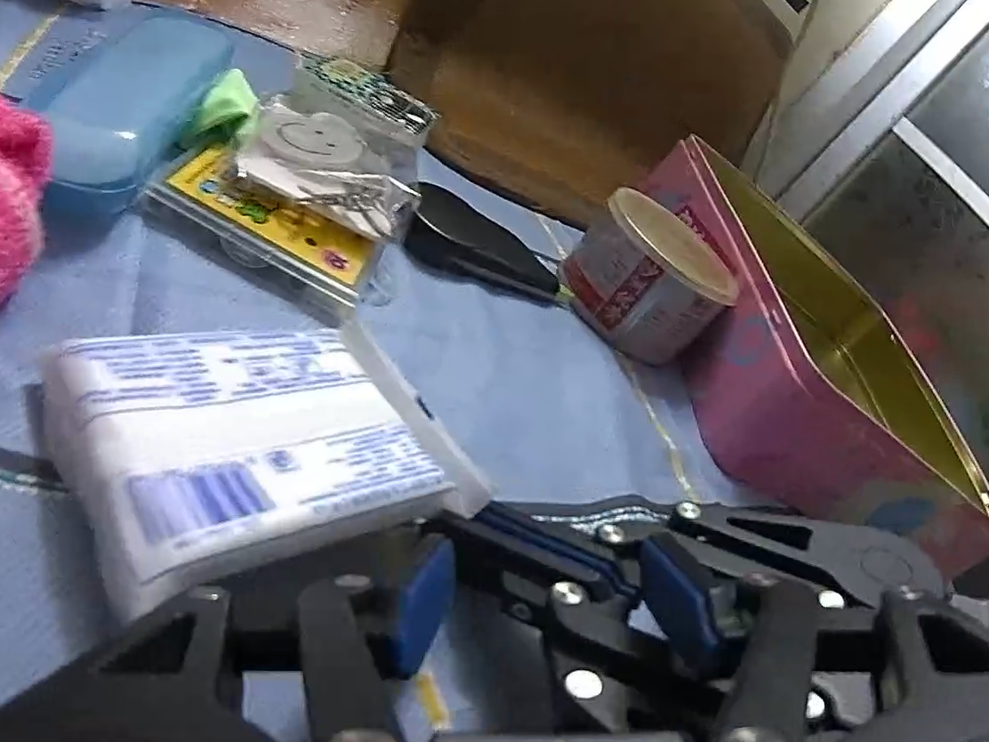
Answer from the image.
Does moving the yellow card box @ column 276, row 221 to the image centre require decreasing its x-coordinate?
Answer: no
Is the claim 'the flat white tissue pack is not on the left side of the photo' correct?
Answer: no
Would a gripper nudging the blue case @ column 116, row 114 straight to the image's vertical midline push it left or right?
Answer: right
Suppose the yellow card box @ column 276, row 221 gets bumped leftward in the photo. Does that move it toward the centre?
Answer: no
Is it true that the part of the blue case @ column 116, row 114 is anywhere but the right half of the image?
Answer: yes
